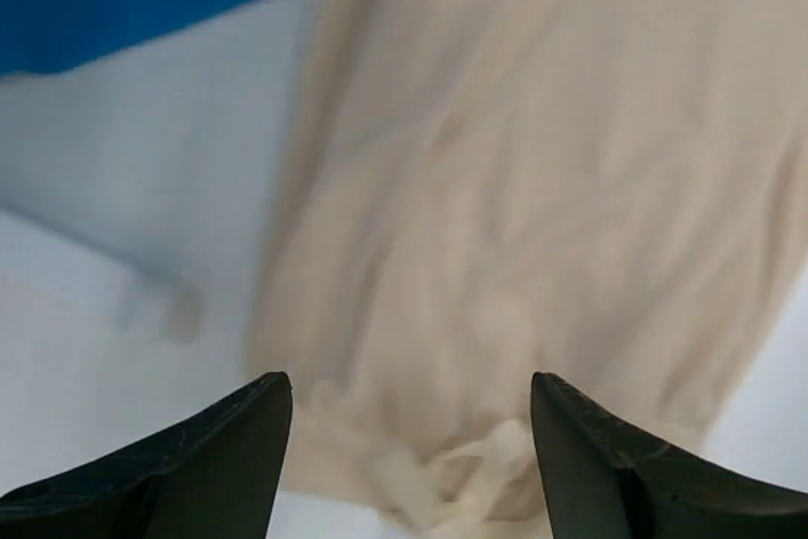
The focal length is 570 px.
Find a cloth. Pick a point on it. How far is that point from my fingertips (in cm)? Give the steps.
Where the fingertips would meet: pixel (406, 385), depth ~ 14.9 cm
Cloth: pixel (571, 183), depth ~ 23.2 cm
Forward = object depth - fingertip depth = 23.2 - 14.9 = 8.3 cm
Right of the fingertips ~ 6.4 cm
Down from the fingertips ~ -7.3 cm
Total distance = sqrt(forward**2 + right**2 + down**2) = sqrt(8.3**2 + 6.4**2 + (-7.3)**2) = 12.8 cm
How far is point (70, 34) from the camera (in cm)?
24.6
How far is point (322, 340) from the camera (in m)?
0.267
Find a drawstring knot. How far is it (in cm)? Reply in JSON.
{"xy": [461, 491], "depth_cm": 26.9}
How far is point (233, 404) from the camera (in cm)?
11.7
